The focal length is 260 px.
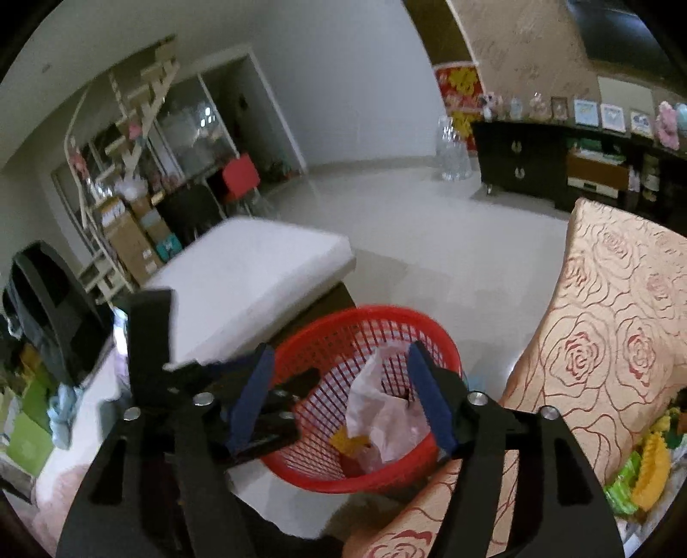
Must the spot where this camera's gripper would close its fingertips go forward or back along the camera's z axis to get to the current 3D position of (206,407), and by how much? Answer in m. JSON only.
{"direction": "back", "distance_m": 0.063}

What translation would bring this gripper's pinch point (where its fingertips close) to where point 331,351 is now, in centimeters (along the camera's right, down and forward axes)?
(-1.3, 4.9, 19.8)

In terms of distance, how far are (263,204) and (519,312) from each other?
2.554 metres

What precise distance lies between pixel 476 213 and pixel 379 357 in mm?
1195

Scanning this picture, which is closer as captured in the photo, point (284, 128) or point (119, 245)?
point (119, 245)

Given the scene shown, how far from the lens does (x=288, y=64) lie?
2.241 metres

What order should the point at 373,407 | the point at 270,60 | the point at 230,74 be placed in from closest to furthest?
the point at 373,407 → the point at 270,60 → the point at 230,74

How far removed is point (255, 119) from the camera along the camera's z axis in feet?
11.731

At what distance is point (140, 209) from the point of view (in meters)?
1.762

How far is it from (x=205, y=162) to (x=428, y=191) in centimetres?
278.3

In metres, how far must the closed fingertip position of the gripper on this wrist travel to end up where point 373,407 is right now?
0.163

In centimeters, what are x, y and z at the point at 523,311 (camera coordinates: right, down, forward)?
(58.2, 9.1, 69.7)

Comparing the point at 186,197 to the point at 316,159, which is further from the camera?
the point at 316,159

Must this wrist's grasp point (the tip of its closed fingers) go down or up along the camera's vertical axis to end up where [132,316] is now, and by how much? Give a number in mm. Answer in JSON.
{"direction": "up", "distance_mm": 20}

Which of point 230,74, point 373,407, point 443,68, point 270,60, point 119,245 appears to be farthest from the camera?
point 230,74

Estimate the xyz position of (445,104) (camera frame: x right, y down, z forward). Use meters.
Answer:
(0.738, -1.255, 1.451)

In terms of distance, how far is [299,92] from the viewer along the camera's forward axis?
8.226 ft

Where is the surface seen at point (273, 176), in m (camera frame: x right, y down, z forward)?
(-1.081, -1.717, 3.923)

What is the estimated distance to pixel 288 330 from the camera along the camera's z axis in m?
0.558

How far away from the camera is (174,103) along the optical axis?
2.275 m

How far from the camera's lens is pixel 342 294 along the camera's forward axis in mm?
621

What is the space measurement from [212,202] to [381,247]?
1607 millimetres

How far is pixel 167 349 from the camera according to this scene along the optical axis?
11.4 centimetres

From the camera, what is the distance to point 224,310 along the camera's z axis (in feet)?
1.605

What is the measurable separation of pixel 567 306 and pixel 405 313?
22.1 centimetres

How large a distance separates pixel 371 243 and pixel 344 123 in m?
1.783
